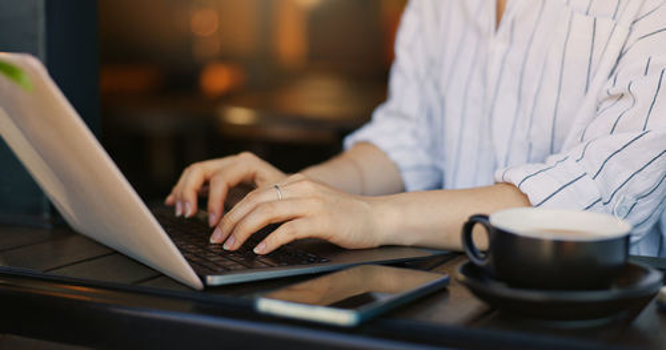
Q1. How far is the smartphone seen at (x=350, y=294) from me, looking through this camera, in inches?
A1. Roughly 32.7 inches.

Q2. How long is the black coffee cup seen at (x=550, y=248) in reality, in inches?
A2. Best guess, 4.3 inches.

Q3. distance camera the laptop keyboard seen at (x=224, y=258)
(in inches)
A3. Looks like 36.0 inches.

